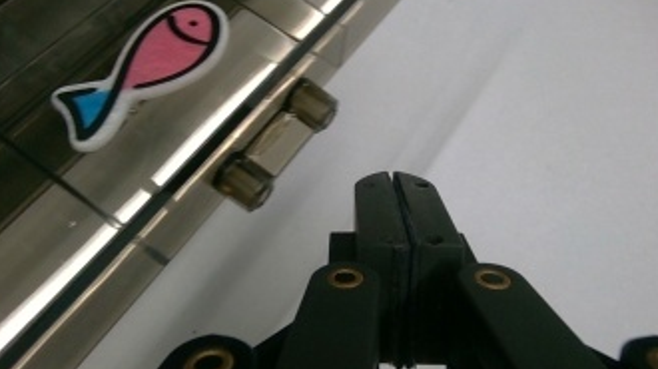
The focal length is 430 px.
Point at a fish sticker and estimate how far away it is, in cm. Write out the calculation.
Position in the image: (174, 46)
Edges: (68, 127), (221, 12)
Apparent span = √((221 - 68)² + (127 - 12)²) = 191 px
Actual span ≈ 5.2 cm
Depth = focal length × actual span / apparent span = 430 × 5.2 / 191 = 11.7 cm
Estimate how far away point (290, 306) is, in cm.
16.6
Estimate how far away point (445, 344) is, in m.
0.08
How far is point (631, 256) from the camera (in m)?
0.19
